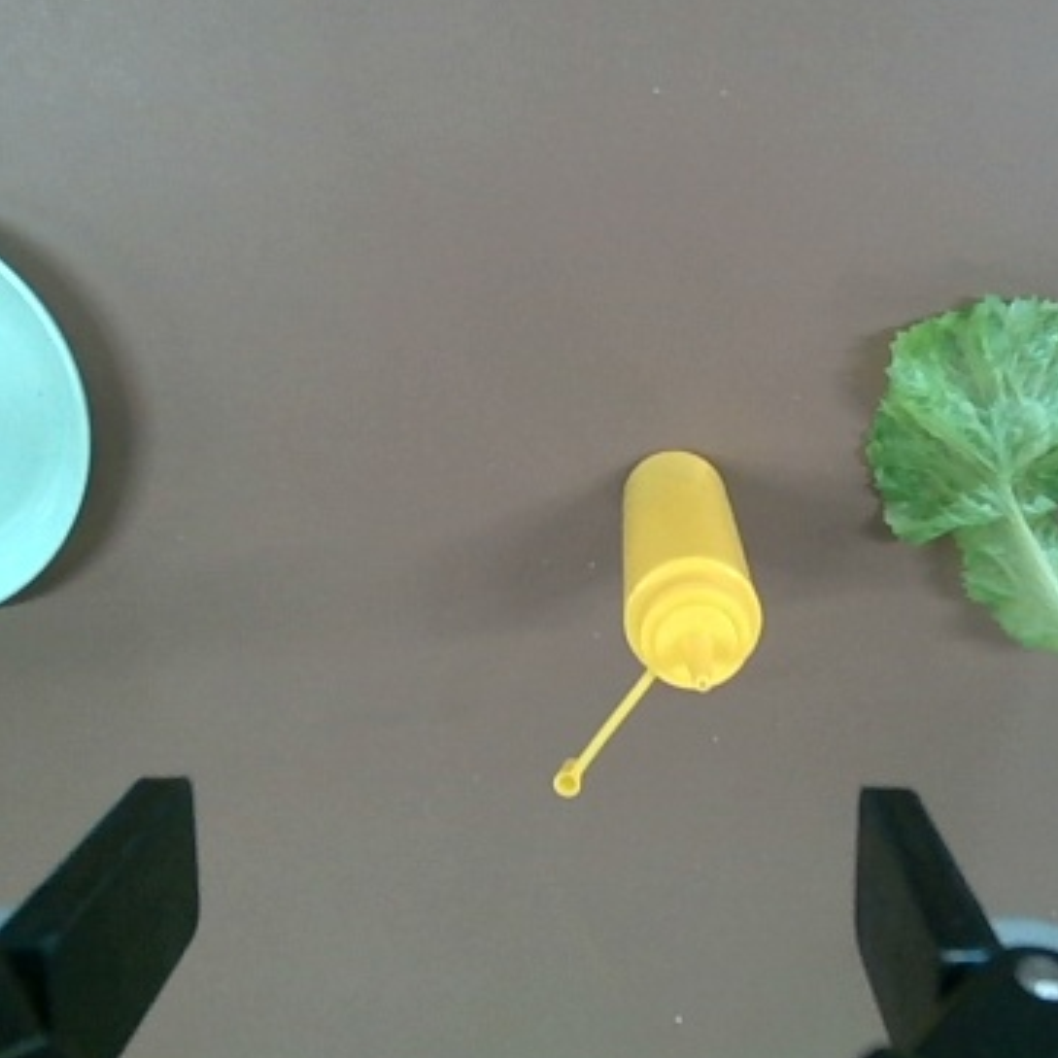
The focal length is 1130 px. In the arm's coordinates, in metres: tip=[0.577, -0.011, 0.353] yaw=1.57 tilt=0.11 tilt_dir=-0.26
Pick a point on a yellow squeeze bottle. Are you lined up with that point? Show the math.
Yellow squeeze bottle: pixel (689, 569)
Where the gripper would land: (599, 359)
Error right in the picture ≈ 0.034 m
Error up in the picture ≈ -0.049 m
Picture right, in the arm's axes = (cos(yaw), sin(yaw)) = (cos(1.57), sin(1.57)) = (0.001, 1.000)
Picture up, in the arm's axes = (-sin(yaw), cos(yaw)) = (-1.000, 0.001)
Move = error right × picture right + error up × picture up = 0.034 × (0.001, 1.000) + (-0.049) × (-1.000, 0.001) = (0.049, 0.034) m
Goal = tip + move = (0.577, -0.011) + (0.049, 0.034) = (0.626, 0.023) m
Length of the move = √(0.049² + 0.034²) = 0.060 m
Lined up (within 0.02 m)? 0.060 ≥ 0.02, so no
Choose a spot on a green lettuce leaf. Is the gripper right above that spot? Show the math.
Green lettuce leaf: pixel (998, 438)
Where the gripper would land: (599, 359)
Error right in the picture ≈ 0.175 m
Error up in the picture ≈ -0.033 m
Picture right, in the arm's axes = (cos(yaw), sin(yaw)) = (cos(1.57), sin(1.57)) = (0.001, 1.000)
Picture up, in the arm's axes = (-sin(yaw), cos(yaw)) = (-1.000, 0.001)
Move = error right × picture right + error up × picture up = 0.175 × (0.001, 1.000) + (-0.033) × (-1.000, 0.001) = (0.033, 0.175) m
Goal = tip + move = (0.577, -0.011) + (0.033, 0.175) = (0.610, 0.164) m
Length of the move = √(0.033² + 0.175²) = 0.178 m
Lined up (within 0.02 m)? 0.178 ≥ 0.02, so no
